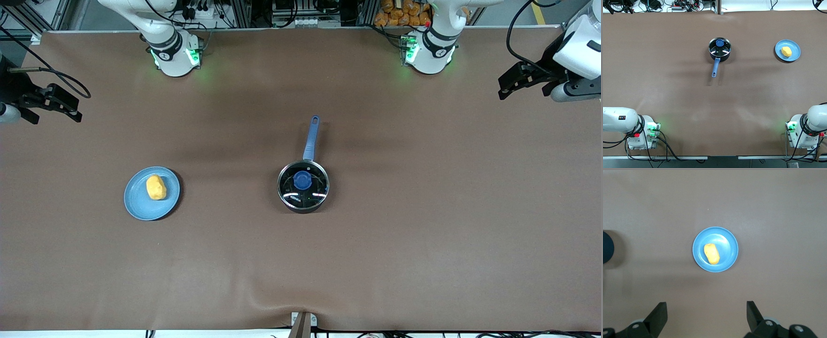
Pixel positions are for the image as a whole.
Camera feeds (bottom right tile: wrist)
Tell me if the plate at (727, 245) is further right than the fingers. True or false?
True.
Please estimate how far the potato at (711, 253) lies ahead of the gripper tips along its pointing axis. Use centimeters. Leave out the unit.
40.1
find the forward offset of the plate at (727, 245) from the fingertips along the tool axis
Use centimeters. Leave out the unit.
43.6
